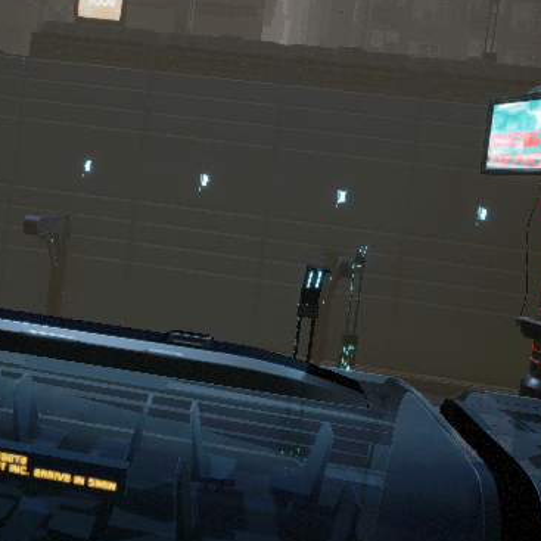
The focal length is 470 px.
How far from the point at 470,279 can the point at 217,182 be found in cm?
1176

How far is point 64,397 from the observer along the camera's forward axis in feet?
47.1

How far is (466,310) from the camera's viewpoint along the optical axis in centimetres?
2238

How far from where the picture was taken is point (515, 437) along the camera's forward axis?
1044cm

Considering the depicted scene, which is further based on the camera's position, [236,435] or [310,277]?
[236,435]

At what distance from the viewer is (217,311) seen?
21.9 meters

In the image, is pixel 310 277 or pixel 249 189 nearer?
pixel 310 277

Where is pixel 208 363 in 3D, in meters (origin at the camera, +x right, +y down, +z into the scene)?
(-0.64, 0.89, 4.83)

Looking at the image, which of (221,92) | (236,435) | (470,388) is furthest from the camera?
(470,388)

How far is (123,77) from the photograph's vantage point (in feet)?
64.8

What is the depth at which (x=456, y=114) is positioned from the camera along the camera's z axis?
826 inches

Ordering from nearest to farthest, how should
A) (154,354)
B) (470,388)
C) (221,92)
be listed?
(154,354) < (221,92) < (470,388)

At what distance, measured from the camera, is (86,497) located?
18.4ft

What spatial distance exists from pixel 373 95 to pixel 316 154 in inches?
141

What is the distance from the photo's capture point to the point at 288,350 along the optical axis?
22.4m

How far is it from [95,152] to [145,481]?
1779cm

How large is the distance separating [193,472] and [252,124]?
17274 mm

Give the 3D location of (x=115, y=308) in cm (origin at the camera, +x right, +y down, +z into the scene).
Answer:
(-726, 171, 2163)

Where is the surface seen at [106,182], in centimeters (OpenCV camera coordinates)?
(-760, -411, 2065)

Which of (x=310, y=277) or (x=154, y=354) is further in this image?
(x=310, y=277)

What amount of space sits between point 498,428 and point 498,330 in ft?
18.4

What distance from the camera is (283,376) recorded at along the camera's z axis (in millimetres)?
4902

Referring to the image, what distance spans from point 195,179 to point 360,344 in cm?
1043
